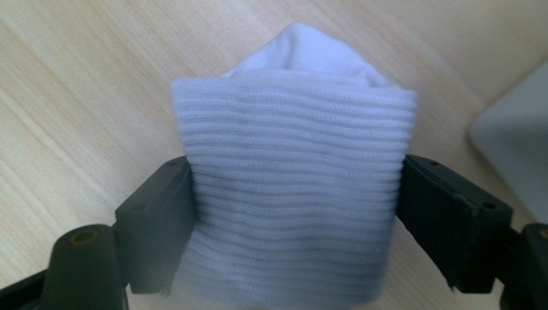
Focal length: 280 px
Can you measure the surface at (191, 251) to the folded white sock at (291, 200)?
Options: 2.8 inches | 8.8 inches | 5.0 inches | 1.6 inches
1.6 inches
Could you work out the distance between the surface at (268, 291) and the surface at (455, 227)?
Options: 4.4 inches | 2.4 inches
2.4 inches
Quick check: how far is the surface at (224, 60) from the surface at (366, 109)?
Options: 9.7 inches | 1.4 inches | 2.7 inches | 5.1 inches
2.7 inches
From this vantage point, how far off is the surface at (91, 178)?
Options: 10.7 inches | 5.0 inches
5.0 inches
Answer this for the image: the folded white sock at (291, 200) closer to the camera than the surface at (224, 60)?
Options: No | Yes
Yes
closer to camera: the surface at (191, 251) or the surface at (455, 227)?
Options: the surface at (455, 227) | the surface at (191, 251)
the surface at (455, 227)
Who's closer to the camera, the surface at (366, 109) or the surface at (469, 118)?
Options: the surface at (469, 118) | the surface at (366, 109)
the surface at (366, 109)
